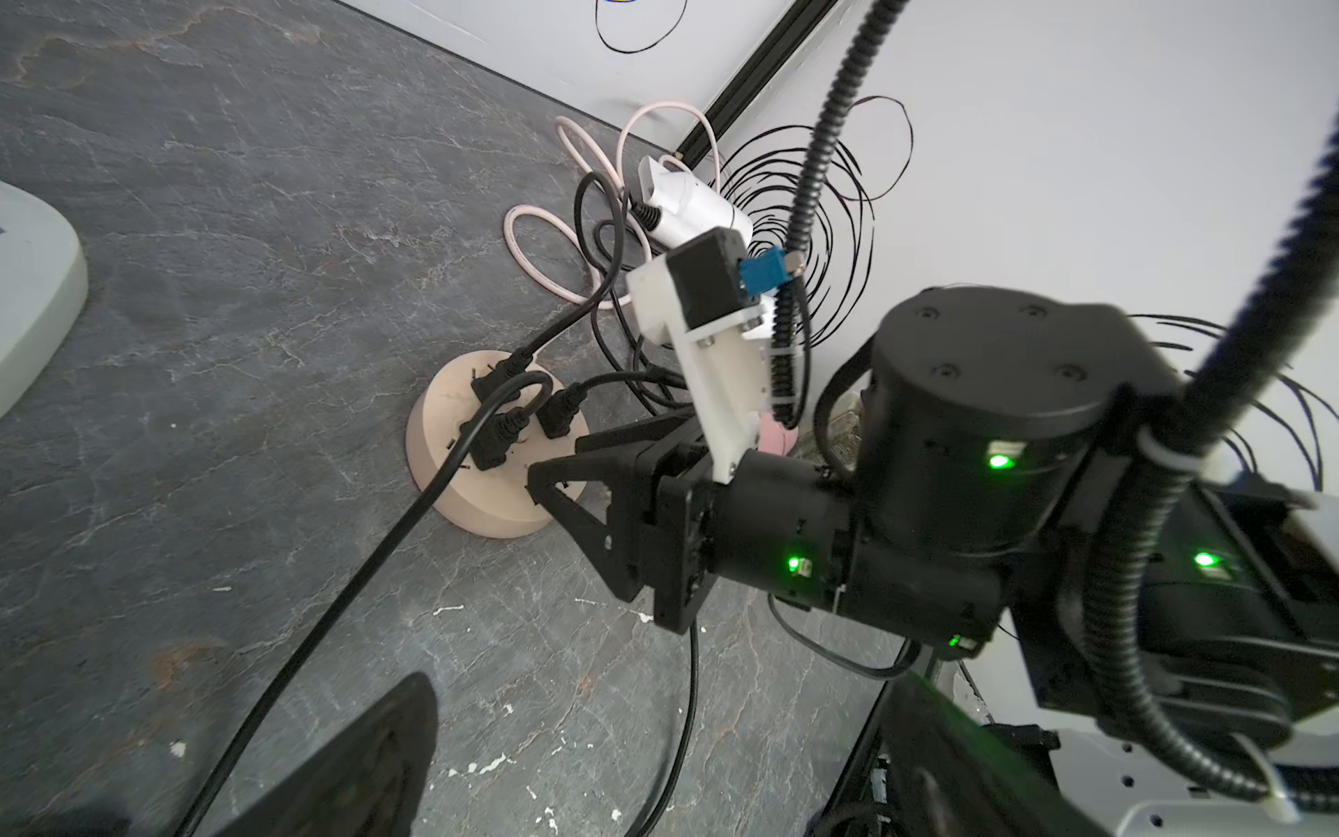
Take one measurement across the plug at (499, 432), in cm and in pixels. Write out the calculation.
Actual span ≈ 3.8 cm
Edges: (479, 468), (514, 408)
Span in pixels = √((514 − 479)² + (468 − 408)²) = 69 px
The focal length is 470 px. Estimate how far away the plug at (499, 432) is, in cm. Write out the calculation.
Distance = focal length × actual span / span in pixels = 470 × 3.8 / 69 = 25.9 cm
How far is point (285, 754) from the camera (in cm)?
18.6
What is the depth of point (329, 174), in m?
0.309
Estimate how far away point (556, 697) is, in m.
0.265
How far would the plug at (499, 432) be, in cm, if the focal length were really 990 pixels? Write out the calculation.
Distance = focal length × actual span / span in pixels = 990 × 3.8 / 69 = 54.5 cm
